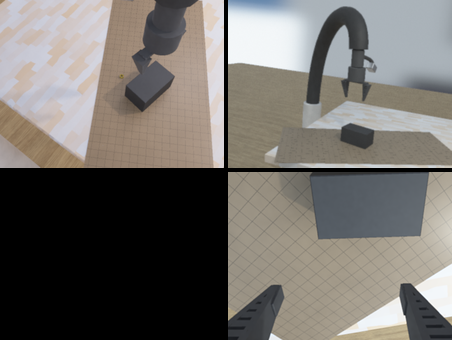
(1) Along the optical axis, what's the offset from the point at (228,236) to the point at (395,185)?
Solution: roughly -9.7 centimetres
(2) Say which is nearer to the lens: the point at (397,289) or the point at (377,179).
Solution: the point at (377,179)
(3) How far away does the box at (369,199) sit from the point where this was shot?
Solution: roughly 19.8 centimetres
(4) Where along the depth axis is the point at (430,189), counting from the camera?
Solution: roughly 24.1 centimetres
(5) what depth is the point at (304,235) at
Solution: roughly 28.0 centimetres
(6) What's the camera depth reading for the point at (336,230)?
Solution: roughly 21.5 centimetres
